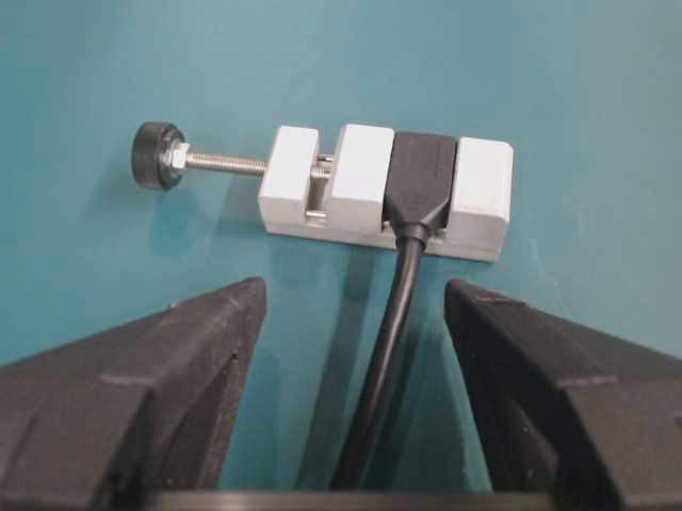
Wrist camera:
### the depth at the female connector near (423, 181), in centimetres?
That's 17.3 centimetres.

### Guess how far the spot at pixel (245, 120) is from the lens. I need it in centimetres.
I'd say 21.8 centimetres.

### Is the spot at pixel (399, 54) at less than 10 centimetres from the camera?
No.

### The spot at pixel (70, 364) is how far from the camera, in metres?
Its depth is about 0.085 metres.

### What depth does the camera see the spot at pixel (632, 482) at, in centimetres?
Estimated at 6.5 centimetres.

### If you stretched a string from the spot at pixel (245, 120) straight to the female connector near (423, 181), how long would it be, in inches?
Somewhere around 2.8 inches.

